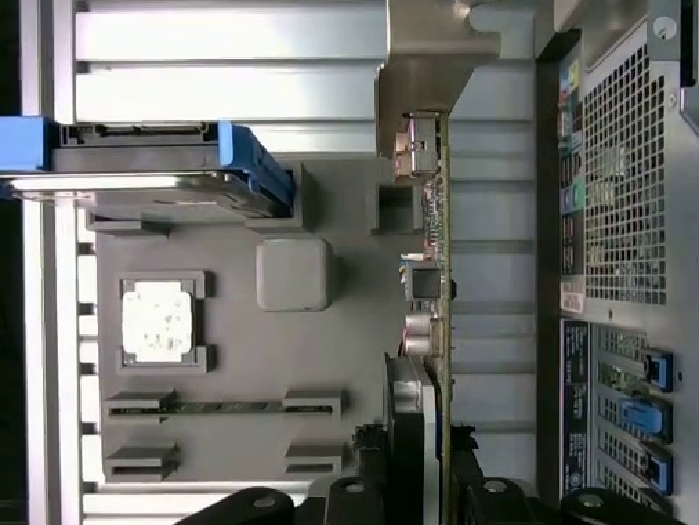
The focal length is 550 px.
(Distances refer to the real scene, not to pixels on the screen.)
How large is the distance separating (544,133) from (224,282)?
0.737 ft

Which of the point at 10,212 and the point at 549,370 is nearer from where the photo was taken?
the point at 549,370

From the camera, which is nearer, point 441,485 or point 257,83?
point 441,485

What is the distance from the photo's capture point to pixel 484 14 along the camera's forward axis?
35.7 cm

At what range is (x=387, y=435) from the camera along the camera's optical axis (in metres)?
0.141

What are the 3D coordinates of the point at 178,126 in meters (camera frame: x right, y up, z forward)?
(-0.065, 0.052, 0.214)

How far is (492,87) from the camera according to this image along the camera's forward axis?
13.98 inches

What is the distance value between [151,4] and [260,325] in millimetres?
224

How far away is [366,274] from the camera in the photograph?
354mm

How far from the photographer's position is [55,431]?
0.370 meters

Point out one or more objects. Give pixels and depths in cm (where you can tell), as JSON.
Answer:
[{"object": "tray", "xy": [220, 362], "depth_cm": 35.8}, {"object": "pincer-held gpu", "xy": [430, 243]}, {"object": "case wall", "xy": [620, 224], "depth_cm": 25.0}]

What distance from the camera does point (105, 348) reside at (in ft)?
1.178

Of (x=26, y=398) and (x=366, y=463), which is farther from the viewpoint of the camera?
(x=26, y=398)

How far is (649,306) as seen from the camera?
220mm

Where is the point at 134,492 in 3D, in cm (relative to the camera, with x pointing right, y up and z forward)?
(-14.4, -15.5, 36.7)

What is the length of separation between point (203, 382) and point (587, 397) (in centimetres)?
24.6

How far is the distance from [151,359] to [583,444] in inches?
10.91

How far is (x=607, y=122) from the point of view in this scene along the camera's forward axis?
0.266 meters
